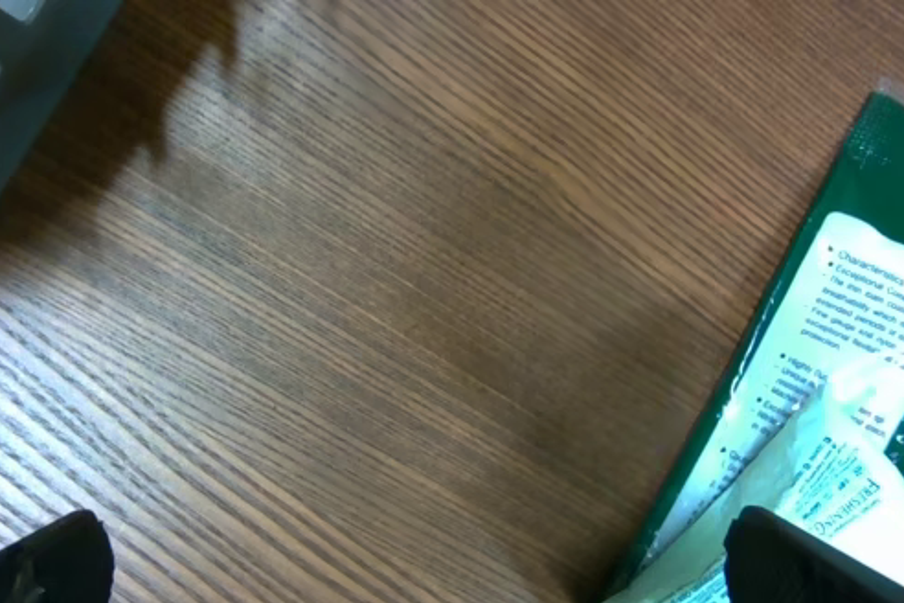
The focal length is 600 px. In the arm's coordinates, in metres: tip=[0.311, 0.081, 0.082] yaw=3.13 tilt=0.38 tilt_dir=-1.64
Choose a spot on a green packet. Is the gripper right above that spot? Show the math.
Green packet: at (888, 276)
Going straight down, the gripper lands at: (412, 417)
Offset right in the picture ≈ 0.141 m
Offset up in the picture ≈ 0.046 m
Picture right, in the arm's axes = (cos(yaw), sin(yaw)) = (cos(3.13), sin(3.13)) = (-1.000, 0.012)
Picture up, in the arm's axes = (-sin(yaw), cos(yaw)) = (-0.012, -1.000)
Move = offset right · picture right + offset up · picture up = 0.141 · (-1.000, 0.012) + 0.046 · (-0.012, -1.000) = (-0.142, -0.044) m
Goal = tip + move = (0.311, 0.081) + (-0.142, -0.044) = (0.169, 0.037) m
Distance to move = √((-0.142)² + (-0.044)²) = 0.149 m
Lined up (within 0.02 m)? 0.149 ≥ 0.02, so no
